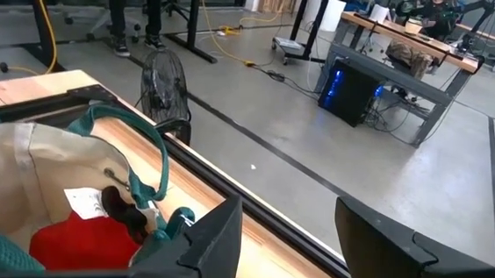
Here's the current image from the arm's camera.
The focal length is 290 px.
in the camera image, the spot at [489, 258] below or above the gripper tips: below
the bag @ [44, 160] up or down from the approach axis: down
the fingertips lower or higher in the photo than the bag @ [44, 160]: lower
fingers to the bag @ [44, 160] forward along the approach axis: 15.8 centimeters
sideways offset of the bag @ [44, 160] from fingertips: 22.6 centimeters left
